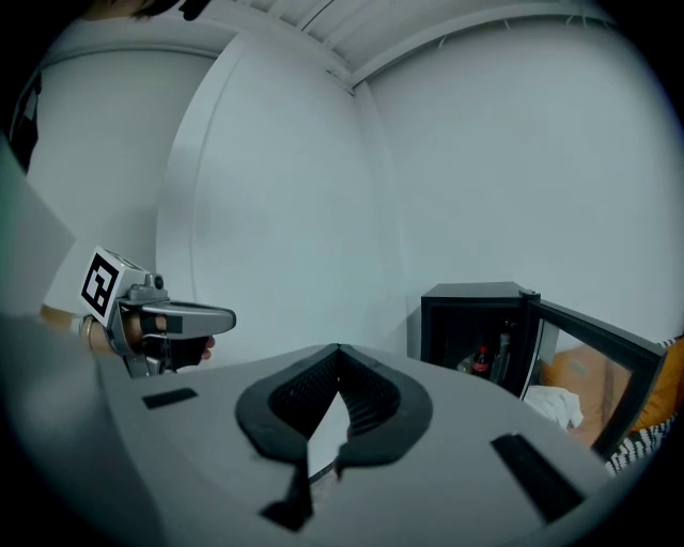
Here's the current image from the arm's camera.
How far apart are the point at (206, 161) and the point at (391, 262) in real space, point to point in mm?

952 mm

Would you say the point at (222, 188) or the point at (460, 192) is farther from the camera?

The point at (460, 192)

Relative to the camera, is the point at (206, 161) farther off than the point at (337, 306)?

No

quick check: the point at (391, 262) or the point at (228, 185) closer to cam?

The point at (228, 185)

